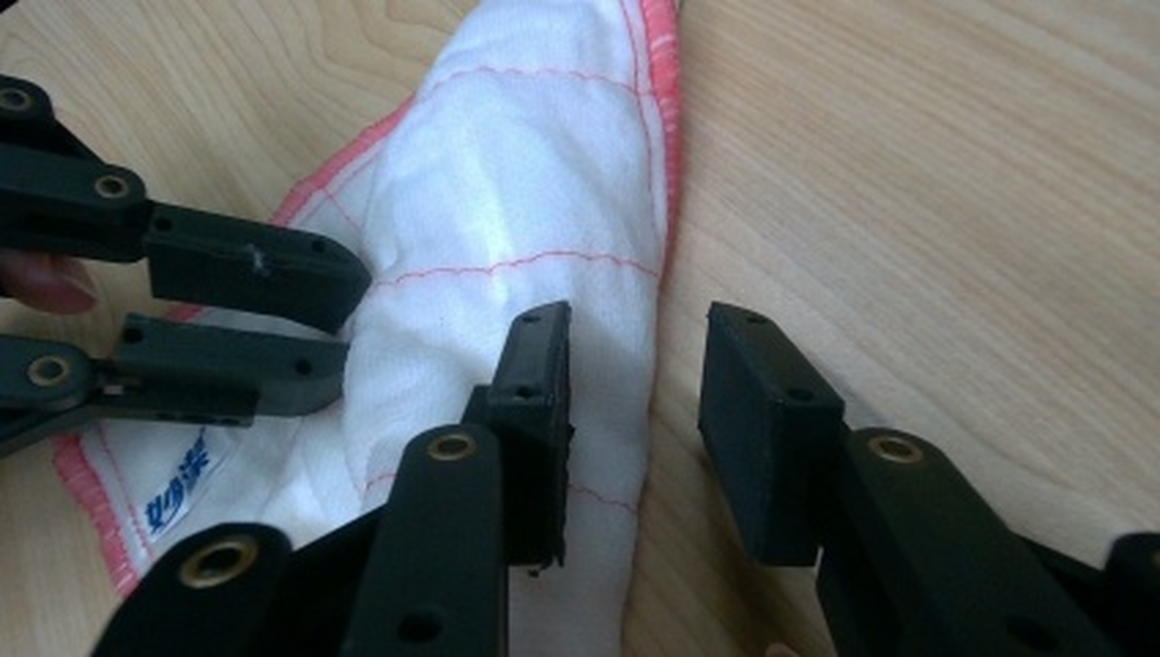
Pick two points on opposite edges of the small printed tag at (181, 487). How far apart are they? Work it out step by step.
True span ≈ 2.3 cm
Edges: (148, 534), (210, 448)
Span in the image = √((210 − 148)² + (534 − 448)²) = 106 px
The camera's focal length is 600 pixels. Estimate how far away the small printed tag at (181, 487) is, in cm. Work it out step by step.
Distance from the camera = focal length × true span ÷ span in the image = 600 × 2.3 ÷ 106 = 13.0 cm
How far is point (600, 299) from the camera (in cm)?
9.8
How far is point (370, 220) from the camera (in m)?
0.122
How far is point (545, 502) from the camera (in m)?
0.073
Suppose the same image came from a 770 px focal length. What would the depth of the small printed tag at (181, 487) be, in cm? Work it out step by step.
Distance from the camera = focal length × true span ÷ span in the image = 770 × 2.3 ÷ 106 = 16.7 cm
